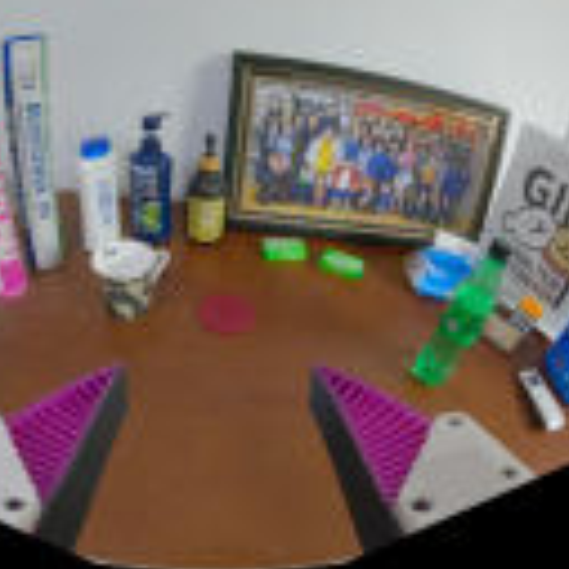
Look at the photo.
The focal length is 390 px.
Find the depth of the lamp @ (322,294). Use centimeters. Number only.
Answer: not visible
